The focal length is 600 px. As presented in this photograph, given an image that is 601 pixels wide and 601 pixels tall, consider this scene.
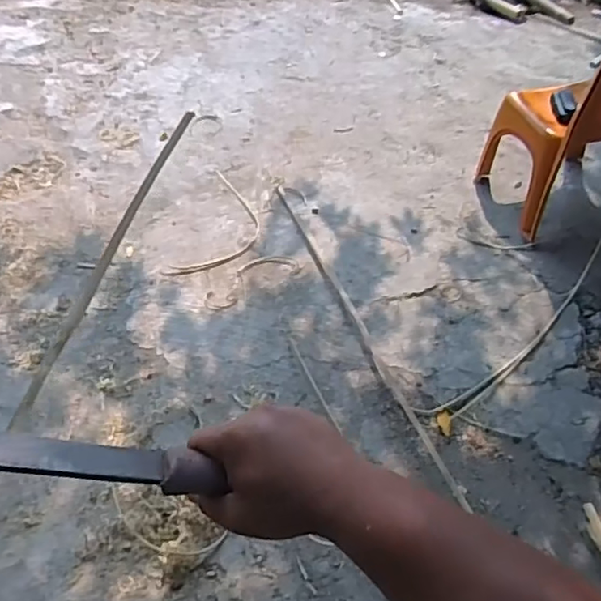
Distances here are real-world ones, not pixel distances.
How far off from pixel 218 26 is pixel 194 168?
3.384 feet

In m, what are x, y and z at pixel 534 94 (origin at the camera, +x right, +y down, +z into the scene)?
(0.603, -0.531, 1.509)

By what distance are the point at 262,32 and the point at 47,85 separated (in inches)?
32.06

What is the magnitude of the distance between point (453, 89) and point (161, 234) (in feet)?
3.918

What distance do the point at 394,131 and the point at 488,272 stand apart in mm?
660

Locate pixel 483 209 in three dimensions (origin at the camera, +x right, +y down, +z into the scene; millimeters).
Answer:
(481, -238, 1532)

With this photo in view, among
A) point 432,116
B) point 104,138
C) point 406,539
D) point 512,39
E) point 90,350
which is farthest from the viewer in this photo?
point 512,39

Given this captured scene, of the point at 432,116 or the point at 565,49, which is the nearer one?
the point at 432,116

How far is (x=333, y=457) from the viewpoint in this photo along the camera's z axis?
39.7cm

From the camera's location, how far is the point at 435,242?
1392 mm

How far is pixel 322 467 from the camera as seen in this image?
15.38 inches

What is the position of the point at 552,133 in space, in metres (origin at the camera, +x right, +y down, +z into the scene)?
(0.588, -0.389, 1.355)

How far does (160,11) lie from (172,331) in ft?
5.952

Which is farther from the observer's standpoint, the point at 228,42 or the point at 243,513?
the point at 228,42

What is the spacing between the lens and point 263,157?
1.646 m

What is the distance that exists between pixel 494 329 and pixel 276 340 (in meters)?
0.443

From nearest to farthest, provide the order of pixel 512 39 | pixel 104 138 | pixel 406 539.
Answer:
pixel 406 539
pixel 104 138
pixel 512 39

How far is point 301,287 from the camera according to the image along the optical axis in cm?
125.0

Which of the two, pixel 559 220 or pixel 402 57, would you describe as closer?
pixel 559 220

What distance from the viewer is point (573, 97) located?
1.456m

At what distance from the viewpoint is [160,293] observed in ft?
4.071

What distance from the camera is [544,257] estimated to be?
1354mm

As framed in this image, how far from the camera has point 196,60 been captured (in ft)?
6.878
